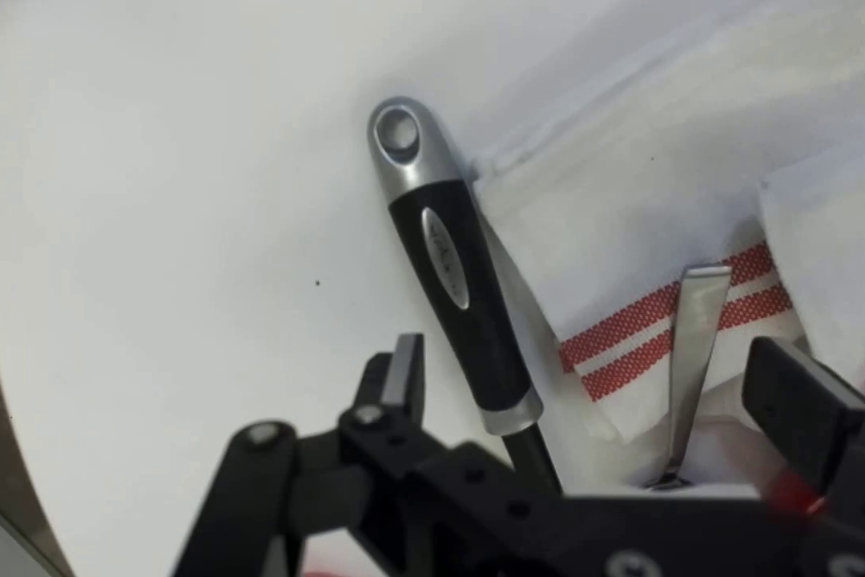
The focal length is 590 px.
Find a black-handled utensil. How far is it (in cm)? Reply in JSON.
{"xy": [434, 213], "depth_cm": 20.2}
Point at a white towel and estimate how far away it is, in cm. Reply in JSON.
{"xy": [619, 185], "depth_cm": 19.6}
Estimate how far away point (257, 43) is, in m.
0.21
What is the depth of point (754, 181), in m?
0.19
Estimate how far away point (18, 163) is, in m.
0.22
